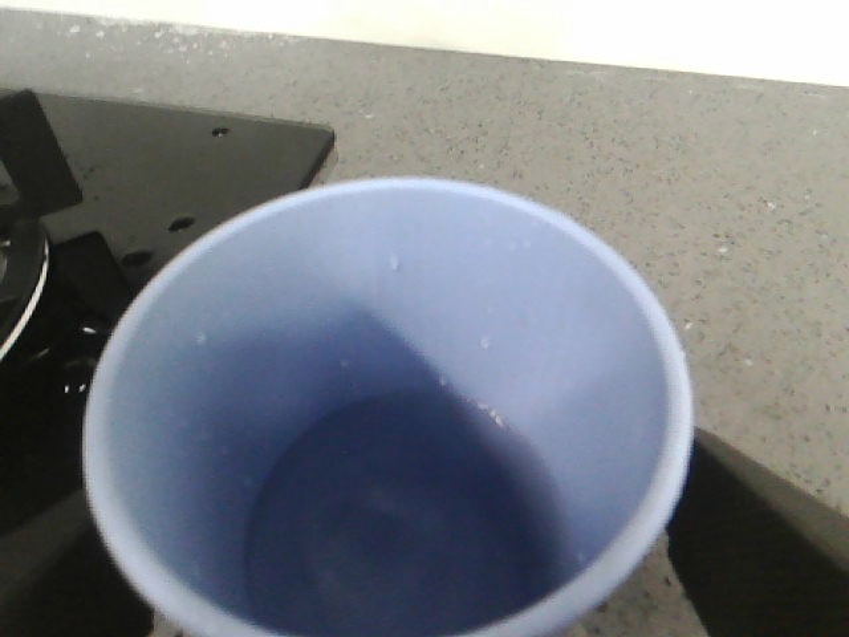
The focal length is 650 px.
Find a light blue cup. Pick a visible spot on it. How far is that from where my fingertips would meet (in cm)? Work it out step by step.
Where the fingertips would meet: pixel (433, 481), depth ≈ 11.7 cm
Light blue cup: pixel (431, 339), depth ≈ 13.9 cm
Ahead = object depth - fingertip depth = 13.9 - 11.7 = 2.2 cm
Right of the fingertips ≈ 0.0 cm
Down from the fingertips ≈ -2.4 cm
Distance = √(ahead² + right² + down²) = √(2.2² + 0.0² + (-2.4)²) = 3.3 cm
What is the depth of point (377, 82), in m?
0.361
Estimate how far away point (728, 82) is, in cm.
35.3
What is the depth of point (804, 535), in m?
0.079
